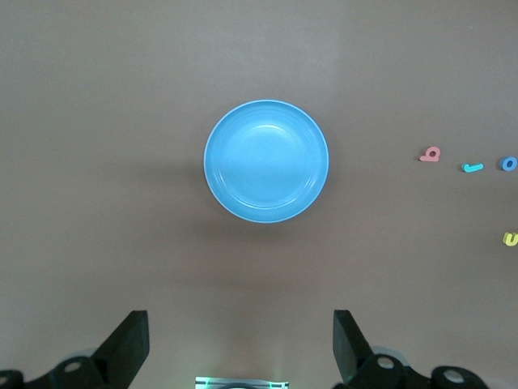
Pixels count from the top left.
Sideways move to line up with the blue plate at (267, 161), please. Right by 1.9 cm
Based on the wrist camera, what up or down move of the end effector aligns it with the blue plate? Up by 9.0 cm
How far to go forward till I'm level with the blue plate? 36.1 cm
